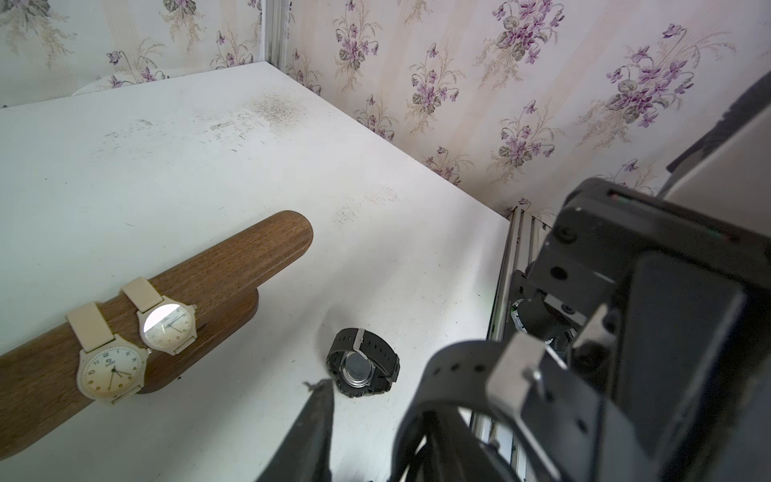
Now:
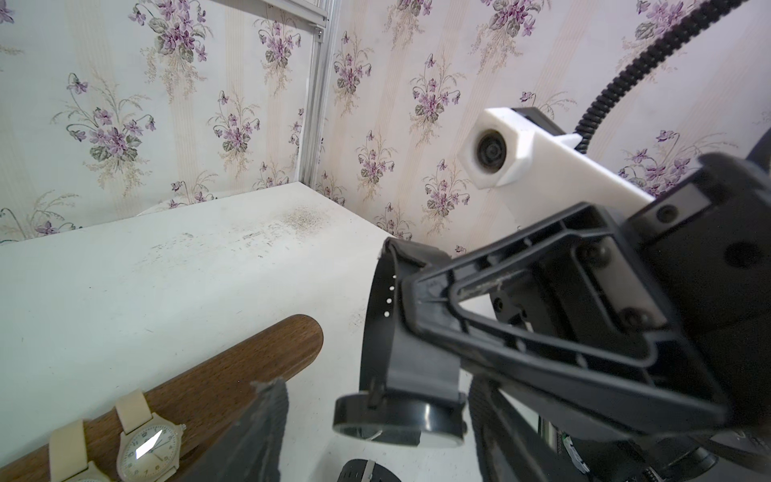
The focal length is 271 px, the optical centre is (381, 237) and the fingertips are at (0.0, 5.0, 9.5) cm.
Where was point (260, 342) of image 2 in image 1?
[252, 236]
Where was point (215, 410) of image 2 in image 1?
[221, 293]
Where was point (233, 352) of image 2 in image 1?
[227, 244]
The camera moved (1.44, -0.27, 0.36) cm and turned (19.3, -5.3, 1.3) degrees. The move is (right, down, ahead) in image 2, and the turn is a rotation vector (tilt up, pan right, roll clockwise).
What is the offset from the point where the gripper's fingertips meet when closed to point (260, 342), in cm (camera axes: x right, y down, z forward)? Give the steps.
In image 1: (252, 236)
Lens distortion: small
Corrected for the turn = (252, 236) rotated by (-19.3, 5.3, -1.3) degrees = (276, 332)
Parallax in x = 276 - 260 = 16 px
Pixels from centre = 276 - 381 = -105 px
Depth = (focal length * move right - pixels from centre * move ahead) / parallax = (271 * 1.44 - (-105) * 0.36) / 16 = (390.24 - (-37.8)) / 16 = 428.04 / 16 = 26.8 cm
Right of the camera: about -12.0 cm
Down from the camera: about 9.8 cm
From the fingertips = (right, down, depth) - fingertips = (-12.0, 9.8, 26.8) - (0.0, 5.0, 9.5) = (-12.0, 4.8, 17.3) cm
Between the fingers? no
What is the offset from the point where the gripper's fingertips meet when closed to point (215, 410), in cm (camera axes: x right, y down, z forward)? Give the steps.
In image 1: (221, 293)
Lens distortion: small
Corrected for the turn = (221, 293) rotated by (-19.3, 5.3, -1.3) degrees = (236, 397)
Parallax in x = 236 - 215 = 21 px
Pixels from centre = 236 - 381 = -145 px
Depth = (focal length * move right - pixels from centre * move ahead) / parallax = (271 * 1.44 - (-145) * 0.36) / 21 = (390.24 - (-52.2)) / 21 = 442.44 / 21 = 21.1 cm
Right of the camera: about -12.9 cm
Down from the camera: about 12.7 cm
From the fingertips = (right, down, depth) - fingertips = (-12.9, 12.7, 21.1) - (0.0, 5.0, 9.5) = (-12.9, 7.7, 11.6) cm
Between the fingers? no
